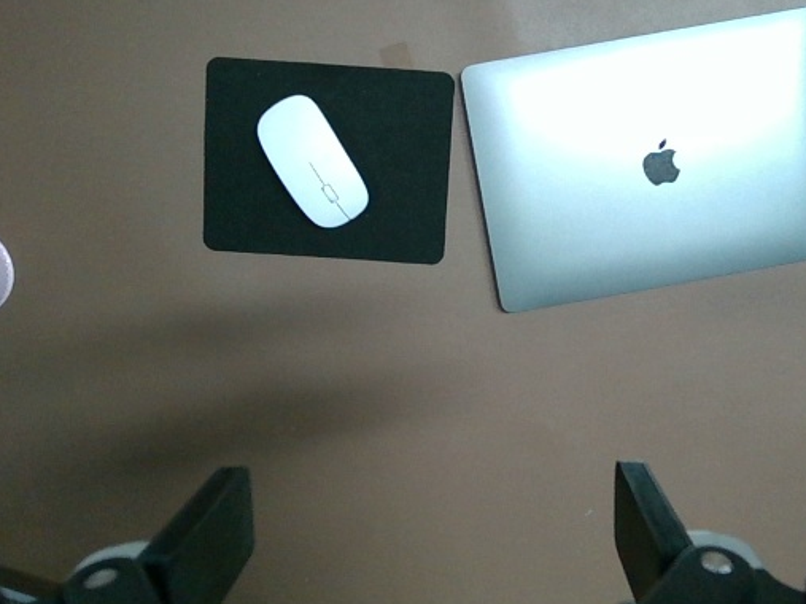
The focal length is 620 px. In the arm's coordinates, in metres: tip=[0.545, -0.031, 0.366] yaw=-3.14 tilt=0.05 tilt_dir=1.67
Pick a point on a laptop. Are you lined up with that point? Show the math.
Laptop: at (655, 159)
Where the gripper would land: (461, 259)
Offset right in the picture ≈ 0.165 m
Offset up in the picture ≈ 0.082 m
Picture right, in the arm's axes = (cos(yaw), sin(yaw)) = (cos(-3.14), sin(-3.14)) = (-1.000, -0.002)
Picture up, in the arm's axes = (-sin(yaw), cos(yaw)) = (0.002, -1.000)
Move = offset right × picture right + offset up × picture up = 0.165 × (-1.000, -0.002) + 0.082 × (0.002, -1.000) = (-0.165, -0.082) m
Target = tip + move = (0.545, -0.031) + (-0.165, -0.082) = (0.380, -0.113) m
Length of the move = √((-0.165)² + (-0.082)²) = 0.184 m
Lined up (within 0.02 m)? 0.184 ≥ 0.02, so no
